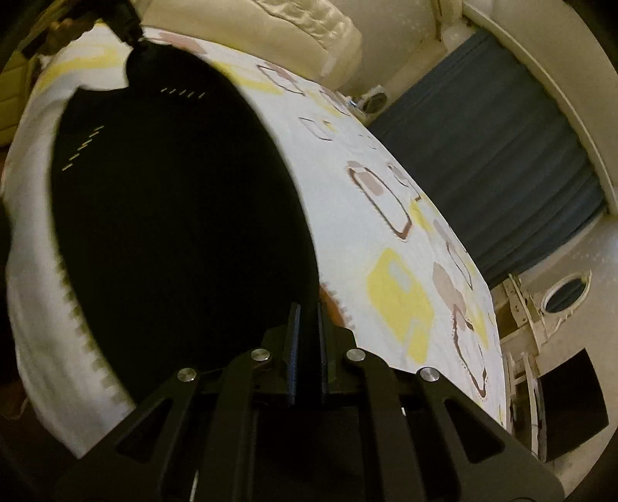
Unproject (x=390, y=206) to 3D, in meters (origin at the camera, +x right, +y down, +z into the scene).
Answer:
(0.245, -0.126, 0.670)

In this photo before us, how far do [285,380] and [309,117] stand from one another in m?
0.810

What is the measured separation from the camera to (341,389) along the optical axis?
6.6 centimetres

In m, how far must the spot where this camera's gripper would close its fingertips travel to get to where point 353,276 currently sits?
0.223

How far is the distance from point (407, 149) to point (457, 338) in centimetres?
278.2

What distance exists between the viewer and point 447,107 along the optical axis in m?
2.221

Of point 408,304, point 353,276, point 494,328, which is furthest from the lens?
point 494,328

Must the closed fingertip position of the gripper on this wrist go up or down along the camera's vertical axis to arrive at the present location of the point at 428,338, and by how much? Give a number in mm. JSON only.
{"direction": "down", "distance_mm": 132}

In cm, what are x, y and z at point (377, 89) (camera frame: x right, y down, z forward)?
(79.6, -182.6, 217.1)

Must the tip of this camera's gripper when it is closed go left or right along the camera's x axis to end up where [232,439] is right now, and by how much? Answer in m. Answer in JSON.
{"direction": "left", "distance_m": 0.020}

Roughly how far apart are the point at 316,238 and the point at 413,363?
246 millimetres

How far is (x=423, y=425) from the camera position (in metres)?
0.050

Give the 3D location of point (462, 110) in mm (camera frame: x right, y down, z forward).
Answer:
(1936, -1740, 2128)

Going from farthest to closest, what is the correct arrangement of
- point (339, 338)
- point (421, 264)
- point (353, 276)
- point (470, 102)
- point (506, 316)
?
point (470, 102) → point (506, 316) → point (421, 264) → point (353, 276) → point (339, 338)

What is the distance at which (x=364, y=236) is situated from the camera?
0.439 metres

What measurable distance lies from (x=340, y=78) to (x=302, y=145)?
1.571 metres

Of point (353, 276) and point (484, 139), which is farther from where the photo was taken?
point (484, 139)

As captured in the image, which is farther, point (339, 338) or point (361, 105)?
point (361, 105)

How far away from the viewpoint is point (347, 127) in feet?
3.400

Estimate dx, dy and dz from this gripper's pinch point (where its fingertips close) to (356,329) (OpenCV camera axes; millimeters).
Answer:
(59, 64, 151)

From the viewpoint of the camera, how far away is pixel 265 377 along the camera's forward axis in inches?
2.81

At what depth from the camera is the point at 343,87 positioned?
2.137 metres

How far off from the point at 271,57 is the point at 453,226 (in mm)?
2755

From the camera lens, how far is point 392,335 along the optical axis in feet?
1.055

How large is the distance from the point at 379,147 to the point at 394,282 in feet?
3.666

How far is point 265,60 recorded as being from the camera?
954 millimetres

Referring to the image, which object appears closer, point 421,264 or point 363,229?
point 363,229
